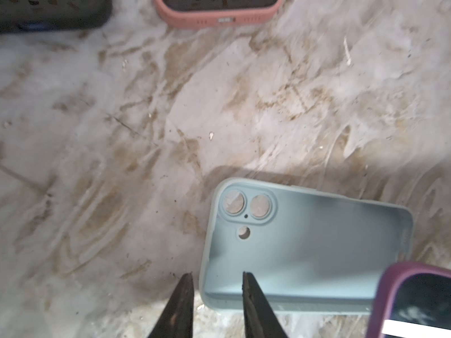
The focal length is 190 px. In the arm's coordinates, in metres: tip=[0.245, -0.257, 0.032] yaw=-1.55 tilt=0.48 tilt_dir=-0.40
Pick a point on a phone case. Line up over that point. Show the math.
Phone case: at (304, 248)
Going straight down, the gripper lands at: (209, 263)
Gap right in the picture ≈ 0.066 m
Gap up in the picture ≈ 0.005 m
Picture right, in the arm's axes = (cos(yaw), sin(yaw)) = (cos(-1.55), sin(-1.55)) = (0.021, -1.000)
Picture up, in the arm's axes = (-sin(yaw), cos(yaw)) = (1.000, 0.021)
Move = gap right · picture right + gap up · picture up = 0.066 · (0.021, -1.000) + 0.005 · (1.000, 0.021) = (0.006, -0.066) m
Target = tip + move = (0.245, -0.257) + (0.006, -0.066) = (0.251, -0.323) m
Length of the move = √(0.006² + (-0.066)²) = 0.066 m
Already lined up (within 0.02 m)? 0.066 ≥ 0.02, so no
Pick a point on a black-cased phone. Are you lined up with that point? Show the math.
Black-cased phone: at (29, 16)
Going straight down, the gripper lands at: (209, 263)
Gap right in the picture ≈ -0.085 m
Gap up in the picture ≈ 0.122 m
Picture right, in the arm's axes = (cos(yaw), sin(yaw)) = (cos(-1.55), sin(-1.55)) = (0.021, -1.000)
Picture up, in the arm's axes = (-sin(yaw), cos(yaw)) = (1.000, 0.021)
Move = gap right · picture right + gap up · picture up = -0.085 · (0.021, -1.000) + 0.122 · (1.000, 0.021) = (0.120, 0.088) m
Target = tip + move = (0.245, -0.257) + (0.120, 0.088) = (0.365, -0.169) m
Length of the move = √(0.120² + 0.088²) = 0.149 m
Lined up (within 0.02 m)? 0.149 ≥ 0.02, so no
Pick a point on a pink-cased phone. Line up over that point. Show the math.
Pink-cased phone: at (216, 13)
Going straight down, the gripper lands at: (209, 263)
Gap right in the picture ≈ 0.003 m
Gap up in the picture ≈ 0.135 m
Picture right, in the arm's axes = (cos(yaw), sin(yaw)) = (cos(-1.55), sin(-1.55)) = (0.021, -1.000)
Picture up, in the arm's axes = (-sin(yaw), cos(yaw)) = (1.000, 0.021)
Move = gap right · picture right + gap up · picture up = 0.003 · (0.021, -1.000) + 0.135 · (1.000, 0.021) = (0.135, 0.000) m
Target = tip + move = (0.245, -0.257) + (0.135, 0.000) = (0.380, -0.257) m
Length of the move = √(0.135² + 0.000²) = 0.135 m
Already lined up (within 0.02 m)? 0.135 ≥ 0.02, so no
